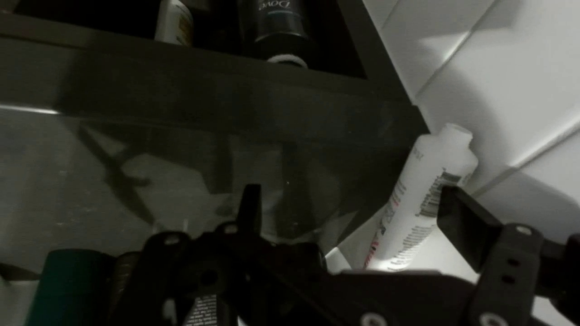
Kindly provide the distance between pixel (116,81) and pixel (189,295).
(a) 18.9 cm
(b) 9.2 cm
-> b
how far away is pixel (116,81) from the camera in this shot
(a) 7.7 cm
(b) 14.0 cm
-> b
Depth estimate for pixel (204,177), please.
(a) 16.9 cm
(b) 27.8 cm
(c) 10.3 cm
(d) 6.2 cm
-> a
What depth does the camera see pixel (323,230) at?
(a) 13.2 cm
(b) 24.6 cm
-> b
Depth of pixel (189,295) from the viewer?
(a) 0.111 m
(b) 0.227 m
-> a
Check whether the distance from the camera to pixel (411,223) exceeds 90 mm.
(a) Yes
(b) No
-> a
